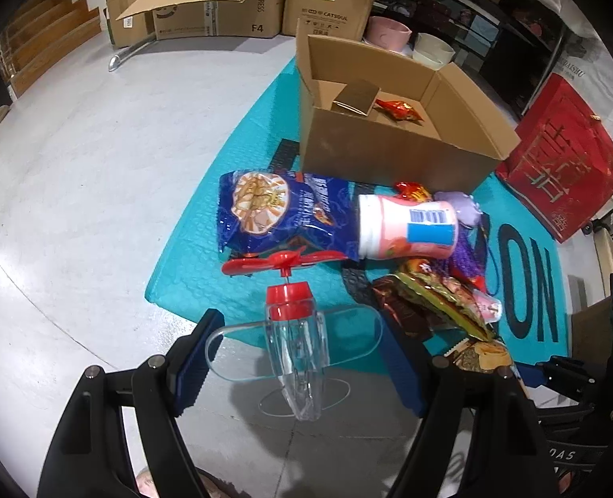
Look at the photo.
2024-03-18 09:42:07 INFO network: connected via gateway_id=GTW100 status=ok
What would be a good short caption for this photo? Gripper holding a clear toy over assorted snacks
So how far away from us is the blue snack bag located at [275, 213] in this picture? From the lens, the blue snack bag located at [275, 213] is about 0.180 m away.
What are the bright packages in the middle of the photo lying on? A turquoise mat on the floor
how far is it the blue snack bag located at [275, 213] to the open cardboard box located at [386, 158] The actual distance between the blue snack bag located at [275, 213] and the open cardboard box located at [386, 158] is close to 0.125 m.
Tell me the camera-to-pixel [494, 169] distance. Looking through the camera, pixel [494, 169] is about 0.219 m away.
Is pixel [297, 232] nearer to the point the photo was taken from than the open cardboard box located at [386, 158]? yes
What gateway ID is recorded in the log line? GTW100
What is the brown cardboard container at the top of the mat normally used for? Storing or shipping items
